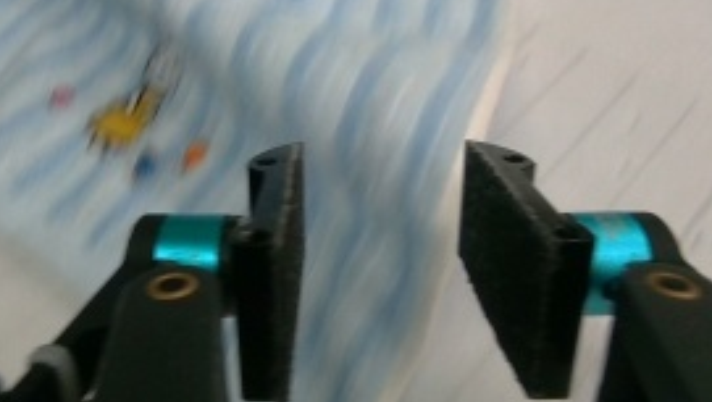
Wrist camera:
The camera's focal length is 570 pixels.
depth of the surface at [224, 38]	19.6 cm
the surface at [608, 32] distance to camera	21.1 cm
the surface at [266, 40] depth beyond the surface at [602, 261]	11.7 cm
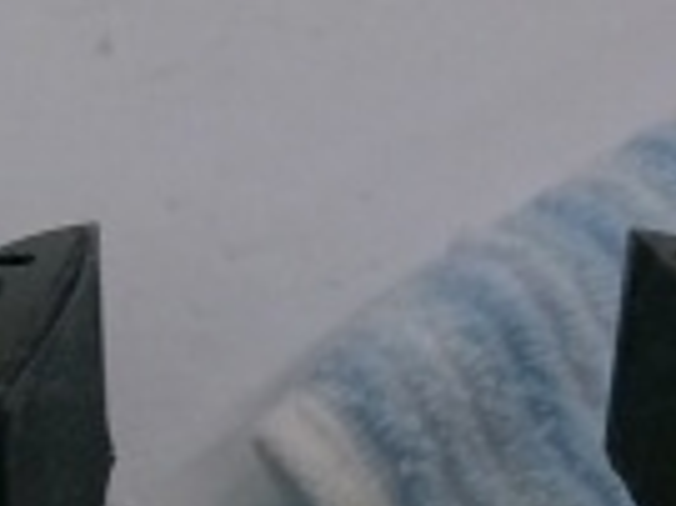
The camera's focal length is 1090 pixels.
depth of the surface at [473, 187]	15.7 cm
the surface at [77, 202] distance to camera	14.2 cm
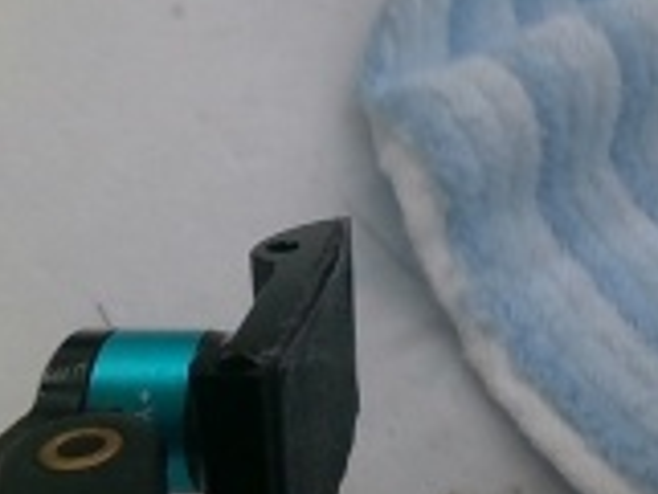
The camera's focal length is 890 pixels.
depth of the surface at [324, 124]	16.5 cm
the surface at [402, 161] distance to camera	14.8 cm
